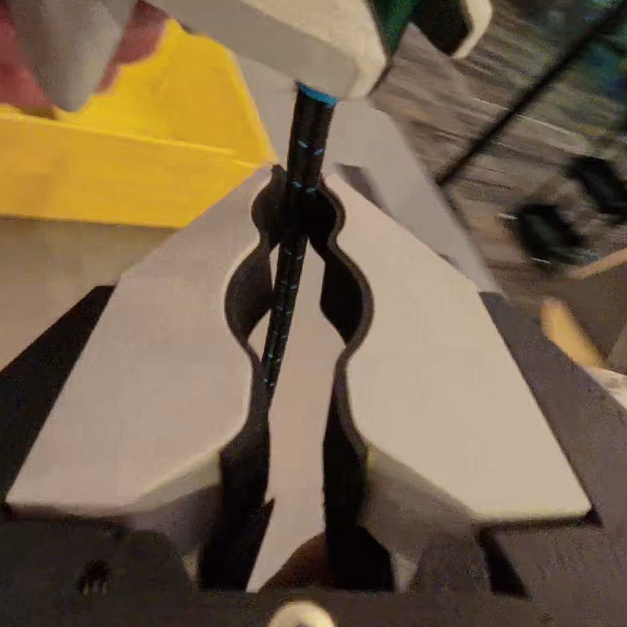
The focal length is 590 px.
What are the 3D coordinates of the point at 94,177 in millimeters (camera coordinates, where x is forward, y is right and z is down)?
(383, -146, -93)

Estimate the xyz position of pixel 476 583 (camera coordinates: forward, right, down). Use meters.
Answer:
(0.062, 0.015, 0.025)

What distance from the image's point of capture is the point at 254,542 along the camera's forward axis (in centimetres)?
38.0

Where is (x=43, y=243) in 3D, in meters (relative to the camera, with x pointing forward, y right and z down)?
(0.404, -0.188, -0.052)

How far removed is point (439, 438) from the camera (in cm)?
7.5

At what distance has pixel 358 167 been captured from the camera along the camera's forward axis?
0.72 m

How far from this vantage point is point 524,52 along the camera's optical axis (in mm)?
4685

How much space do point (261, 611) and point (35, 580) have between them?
0.075ft

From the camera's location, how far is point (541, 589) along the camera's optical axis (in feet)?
0.20

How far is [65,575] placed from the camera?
0.201ft

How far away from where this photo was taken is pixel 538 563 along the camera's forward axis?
0.210 ft

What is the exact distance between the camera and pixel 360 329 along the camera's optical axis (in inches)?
3.62

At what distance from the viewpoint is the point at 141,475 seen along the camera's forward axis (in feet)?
0.23
